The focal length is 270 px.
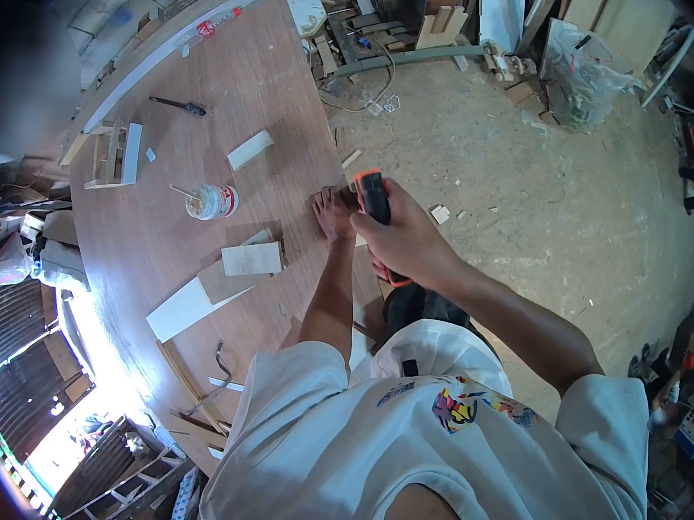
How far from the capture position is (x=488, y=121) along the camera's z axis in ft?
3.773

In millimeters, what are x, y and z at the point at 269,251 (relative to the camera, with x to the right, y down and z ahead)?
(-175, -20, 584)

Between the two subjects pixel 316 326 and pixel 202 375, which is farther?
pixel 202 375

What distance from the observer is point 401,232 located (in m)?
0.228

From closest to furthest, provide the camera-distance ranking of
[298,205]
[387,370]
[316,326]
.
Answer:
[316,326] → [387,370] → [298,205]

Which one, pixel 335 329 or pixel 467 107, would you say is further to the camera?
pixel 467 107

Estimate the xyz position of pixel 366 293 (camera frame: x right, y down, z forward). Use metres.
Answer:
(0.046, 0.080, 0.634)

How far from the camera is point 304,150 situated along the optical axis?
0.580 meters

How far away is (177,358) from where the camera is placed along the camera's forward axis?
2.505 ft

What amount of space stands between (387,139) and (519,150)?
2.450 ft

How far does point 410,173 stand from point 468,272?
3.800 ft

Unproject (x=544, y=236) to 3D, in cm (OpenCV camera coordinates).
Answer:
(113.9, -14.9, 123.8)

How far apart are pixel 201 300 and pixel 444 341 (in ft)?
2.068

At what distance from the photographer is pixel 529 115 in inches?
43.72

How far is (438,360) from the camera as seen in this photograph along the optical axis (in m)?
0.441

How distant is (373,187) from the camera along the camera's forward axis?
0.831 ft

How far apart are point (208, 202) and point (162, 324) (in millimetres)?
512

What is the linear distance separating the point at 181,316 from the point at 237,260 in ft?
1.057

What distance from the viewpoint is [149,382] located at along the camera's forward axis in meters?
0.821

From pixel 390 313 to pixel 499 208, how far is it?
1106mm

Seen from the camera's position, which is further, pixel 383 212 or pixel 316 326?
pixel 316 326

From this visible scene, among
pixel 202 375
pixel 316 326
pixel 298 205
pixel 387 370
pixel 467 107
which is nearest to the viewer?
pixel 316 326

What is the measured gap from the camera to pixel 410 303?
0.523 meters
